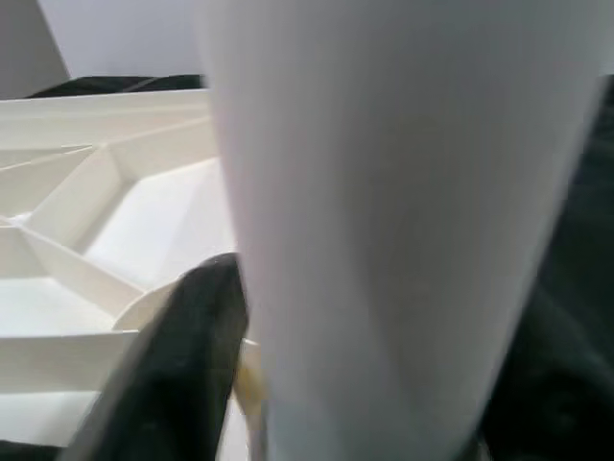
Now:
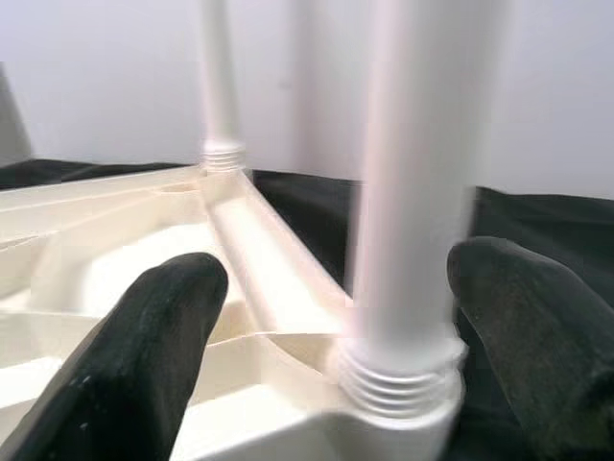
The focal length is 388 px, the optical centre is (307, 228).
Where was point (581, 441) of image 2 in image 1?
on the gripper
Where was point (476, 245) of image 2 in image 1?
on the gripper
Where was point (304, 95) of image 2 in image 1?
out of view
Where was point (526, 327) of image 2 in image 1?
on the gripper
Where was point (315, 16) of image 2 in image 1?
out of view
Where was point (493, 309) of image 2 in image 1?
on the gripper
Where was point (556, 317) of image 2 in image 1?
on the gripper
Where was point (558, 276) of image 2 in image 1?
on the gripper
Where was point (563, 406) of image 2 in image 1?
on the gripper
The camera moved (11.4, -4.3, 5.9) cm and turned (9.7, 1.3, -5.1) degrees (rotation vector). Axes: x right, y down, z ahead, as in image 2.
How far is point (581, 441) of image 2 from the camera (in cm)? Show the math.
Same point in image 1: it moves with the camera, so can't triangulate
Depth ≈ 6.0 cm
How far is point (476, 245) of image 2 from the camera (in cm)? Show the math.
Same point in image 1: it moves with the camera, so can't triangulate
Depth ≈ 9.2 cm
